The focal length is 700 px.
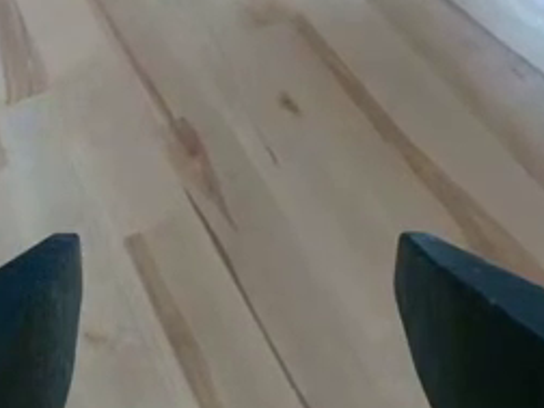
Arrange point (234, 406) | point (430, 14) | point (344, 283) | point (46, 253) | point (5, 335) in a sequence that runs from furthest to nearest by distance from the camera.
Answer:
point (430, 14) → point (344, 283) → point (234, 406) → point (46, 253) → point (5, 335)

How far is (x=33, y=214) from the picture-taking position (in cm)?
39.2

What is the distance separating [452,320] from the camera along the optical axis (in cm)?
9.2

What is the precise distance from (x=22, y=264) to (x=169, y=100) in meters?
0.357

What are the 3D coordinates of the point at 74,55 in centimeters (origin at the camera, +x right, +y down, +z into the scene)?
(-13.4, -10.1, 46.1)

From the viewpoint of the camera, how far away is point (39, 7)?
1.601 ft

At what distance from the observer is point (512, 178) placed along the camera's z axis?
40.7cm

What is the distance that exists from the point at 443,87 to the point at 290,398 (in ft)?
0.711

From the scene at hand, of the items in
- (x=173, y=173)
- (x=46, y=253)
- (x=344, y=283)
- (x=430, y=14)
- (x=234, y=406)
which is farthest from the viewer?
(x=430, y=14)

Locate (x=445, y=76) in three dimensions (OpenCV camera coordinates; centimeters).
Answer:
(10.7, -8.0, 44.8)

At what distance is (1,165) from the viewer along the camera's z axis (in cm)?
41.1

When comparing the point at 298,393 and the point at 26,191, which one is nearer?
the point at 298,393

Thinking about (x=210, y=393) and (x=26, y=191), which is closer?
(x=210, y=393)

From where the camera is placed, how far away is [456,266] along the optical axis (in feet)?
0.308

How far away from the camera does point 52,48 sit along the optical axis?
0.464m

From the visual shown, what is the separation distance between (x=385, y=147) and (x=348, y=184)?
3.5cm

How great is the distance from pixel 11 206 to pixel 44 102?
0.080 m

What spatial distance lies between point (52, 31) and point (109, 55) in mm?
50

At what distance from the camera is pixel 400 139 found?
1.383ft

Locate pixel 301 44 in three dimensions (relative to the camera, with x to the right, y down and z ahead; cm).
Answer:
(1.9, -10.6, 46.5)

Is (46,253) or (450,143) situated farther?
(450,143)

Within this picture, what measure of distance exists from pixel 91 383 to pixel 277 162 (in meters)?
0.160

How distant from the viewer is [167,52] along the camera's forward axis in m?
0.462
